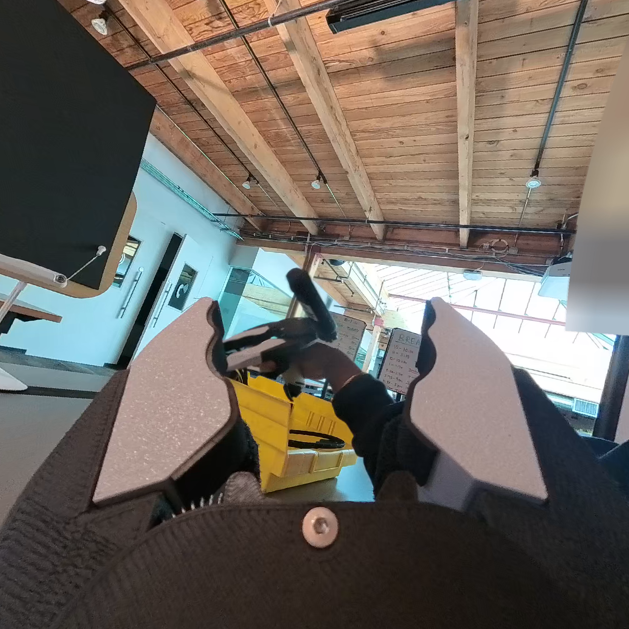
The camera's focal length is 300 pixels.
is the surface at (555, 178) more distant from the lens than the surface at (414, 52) Yes
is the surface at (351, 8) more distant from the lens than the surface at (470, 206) No
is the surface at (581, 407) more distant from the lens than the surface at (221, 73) Yes
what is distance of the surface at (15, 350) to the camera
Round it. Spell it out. Three hundred eighty centimetres
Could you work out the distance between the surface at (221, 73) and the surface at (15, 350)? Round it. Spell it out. Three hundred ninety-nine centimetres
